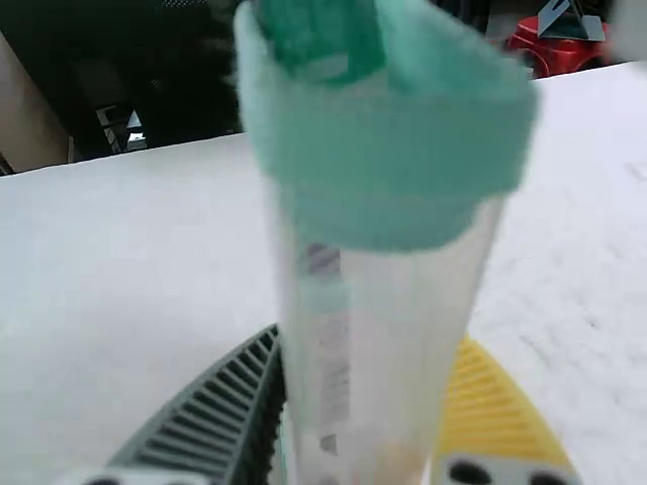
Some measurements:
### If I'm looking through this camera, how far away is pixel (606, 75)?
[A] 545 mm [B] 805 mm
[A]

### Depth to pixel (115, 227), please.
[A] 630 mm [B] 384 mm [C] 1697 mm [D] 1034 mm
[B]

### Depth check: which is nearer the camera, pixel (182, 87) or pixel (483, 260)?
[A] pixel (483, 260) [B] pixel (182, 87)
[A]

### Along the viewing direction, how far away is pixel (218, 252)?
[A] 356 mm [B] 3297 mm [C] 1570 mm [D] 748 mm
[A]

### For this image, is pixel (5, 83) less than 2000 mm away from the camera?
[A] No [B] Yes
[B]

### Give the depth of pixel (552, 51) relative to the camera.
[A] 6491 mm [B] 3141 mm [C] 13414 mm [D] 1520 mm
[D]

